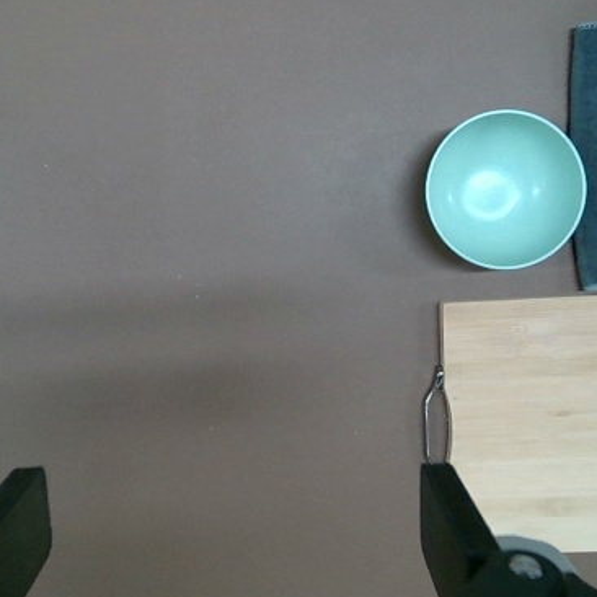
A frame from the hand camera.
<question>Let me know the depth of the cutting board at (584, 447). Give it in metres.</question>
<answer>0.567 metres</answer>
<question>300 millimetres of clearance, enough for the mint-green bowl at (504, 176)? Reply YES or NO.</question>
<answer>YES</answer>
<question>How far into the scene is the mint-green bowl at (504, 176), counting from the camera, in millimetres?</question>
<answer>561 millimetres</answer>
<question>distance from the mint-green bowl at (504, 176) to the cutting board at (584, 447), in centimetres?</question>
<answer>25.6 centimetres</answer>
